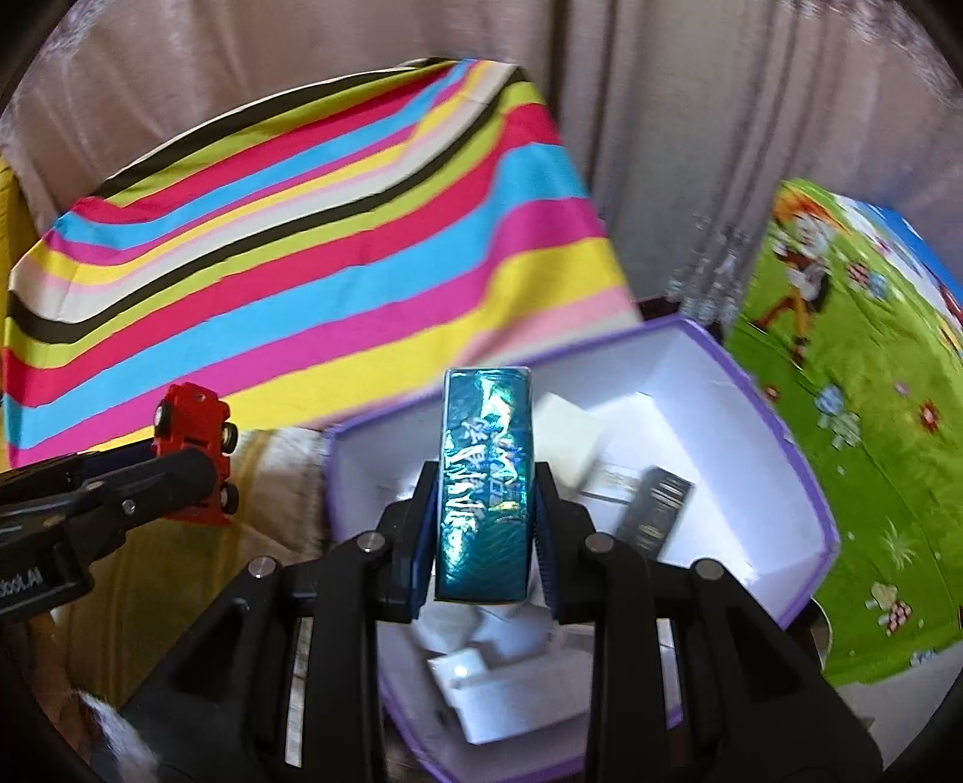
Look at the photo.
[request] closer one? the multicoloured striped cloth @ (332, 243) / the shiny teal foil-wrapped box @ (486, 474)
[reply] The shiny teal foil-wrapped box is in front.
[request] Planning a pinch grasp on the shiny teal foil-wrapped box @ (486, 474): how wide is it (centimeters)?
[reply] It's about 2.5 cm across.
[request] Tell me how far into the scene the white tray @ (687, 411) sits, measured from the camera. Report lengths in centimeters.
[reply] That's 31.5 cm.
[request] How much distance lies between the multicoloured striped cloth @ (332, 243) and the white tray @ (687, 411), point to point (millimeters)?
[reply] Best guess: 395 mm.
